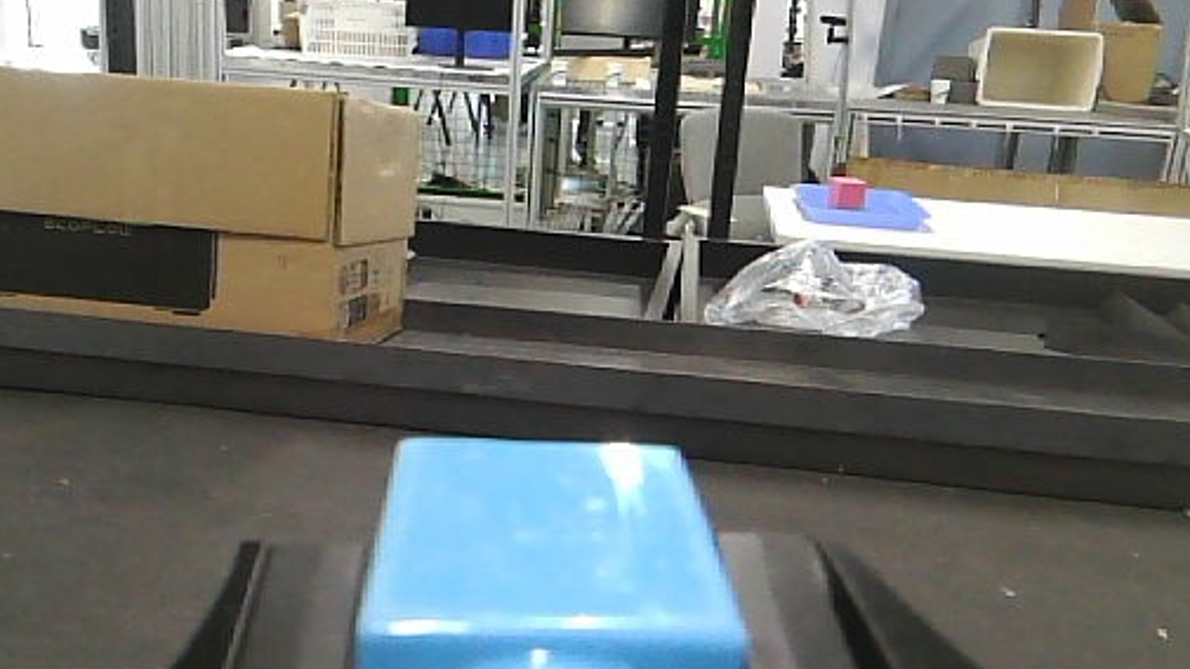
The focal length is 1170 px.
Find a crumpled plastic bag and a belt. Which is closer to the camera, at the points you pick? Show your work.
Crumpled plastic bag: pixel (816, 286), depth ≈ 159.1 cm
Belt: pixel (43, 514), depth ≈ 82.8 cm
Comparison: 82.8 < 159.1
Answer: belt
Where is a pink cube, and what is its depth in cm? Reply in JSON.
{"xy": [847, 194], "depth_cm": 213.6}
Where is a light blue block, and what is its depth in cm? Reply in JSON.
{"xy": [552, 500], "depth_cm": 10.5}
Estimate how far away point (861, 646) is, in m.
0.095
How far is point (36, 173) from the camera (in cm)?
101.5
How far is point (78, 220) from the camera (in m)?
1.024
